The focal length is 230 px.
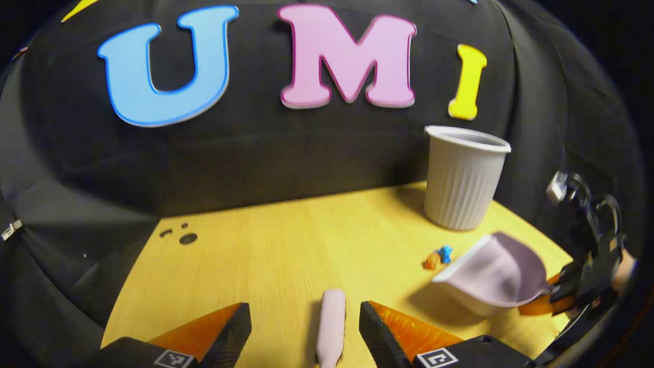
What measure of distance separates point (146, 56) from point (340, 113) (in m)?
0.49

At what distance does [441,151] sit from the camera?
0.52m

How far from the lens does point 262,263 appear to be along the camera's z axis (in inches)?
17.42

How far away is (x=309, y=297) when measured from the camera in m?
0.36

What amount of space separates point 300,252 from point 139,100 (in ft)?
1.77

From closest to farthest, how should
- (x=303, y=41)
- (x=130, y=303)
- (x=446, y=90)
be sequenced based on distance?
1. (x=130, y=303)
2. (x=303, y=41)
3. (x=446, y=90)

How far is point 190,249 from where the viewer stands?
0.47m

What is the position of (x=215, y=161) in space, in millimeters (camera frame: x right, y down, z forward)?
(-269, -68, 507)

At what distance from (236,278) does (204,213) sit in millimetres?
307

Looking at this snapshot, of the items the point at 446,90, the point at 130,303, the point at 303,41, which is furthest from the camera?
the point at 446,90

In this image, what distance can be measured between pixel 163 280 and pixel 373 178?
65.7 centimetres

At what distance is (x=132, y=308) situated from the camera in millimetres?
260

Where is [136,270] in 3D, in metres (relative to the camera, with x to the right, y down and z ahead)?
(-0.453, 0.228, 0.366)

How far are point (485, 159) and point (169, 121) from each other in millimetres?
707

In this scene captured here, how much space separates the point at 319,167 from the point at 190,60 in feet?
1.48

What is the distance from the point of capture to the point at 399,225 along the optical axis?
57.9cm

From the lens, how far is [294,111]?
50.6 centimetres

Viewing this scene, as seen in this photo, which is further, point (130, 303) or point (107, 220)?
point (107, 220)

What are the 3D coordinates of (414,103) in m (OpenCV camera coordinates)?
(0.257, -0.265, 0.593)

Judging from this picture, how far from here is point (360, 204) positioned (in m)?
0.68

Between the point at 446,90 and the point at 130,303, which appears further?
the point at 446,90

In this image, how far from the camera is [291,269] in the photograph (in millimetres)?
429

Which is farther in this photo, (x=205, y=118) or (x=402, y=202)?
(x=402, y=202)
